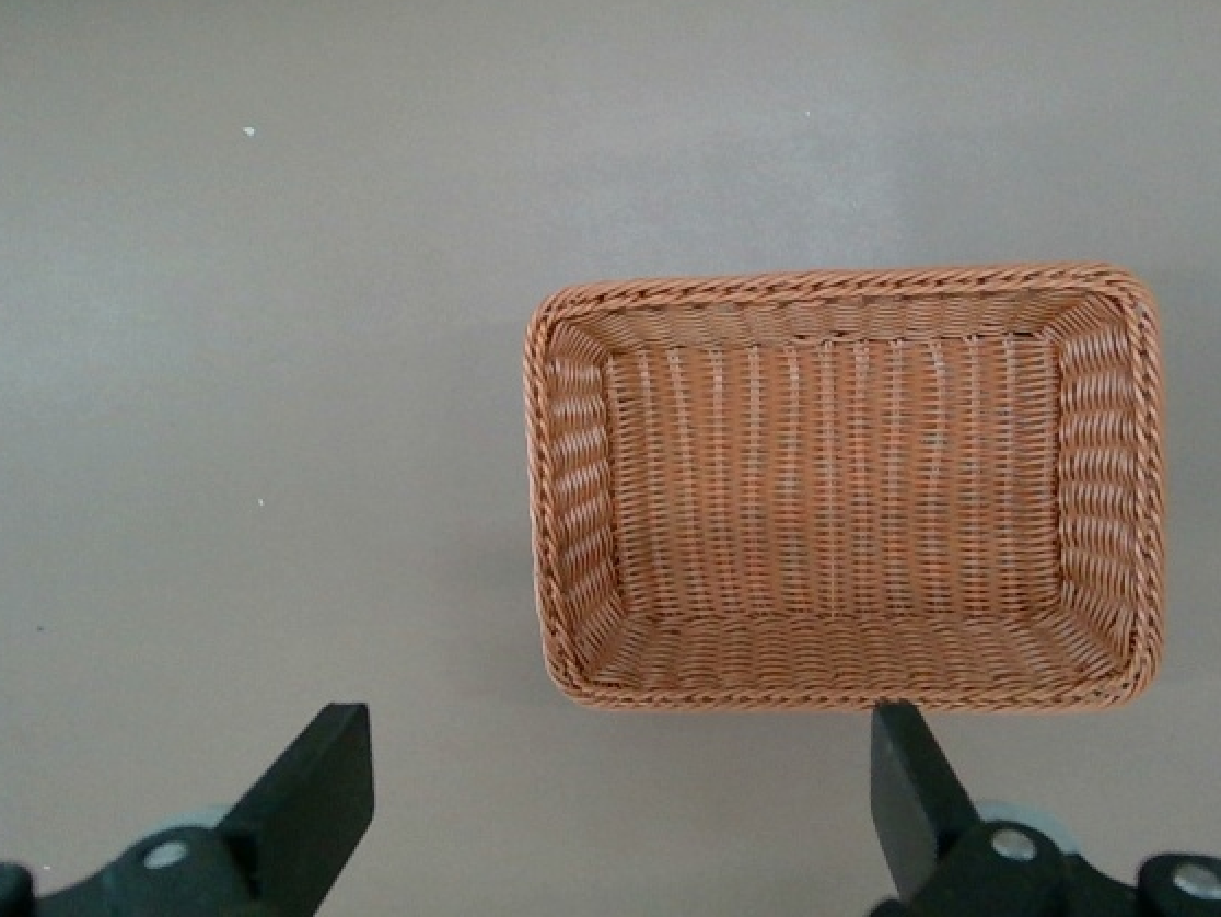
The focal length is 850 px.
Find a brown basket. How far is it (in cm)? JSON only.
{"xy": [828, 489], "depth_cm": 51.7}
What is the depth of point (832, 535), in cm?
51.9
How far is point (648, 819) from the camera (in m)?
0.55
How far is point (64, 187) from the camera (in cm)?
56.1
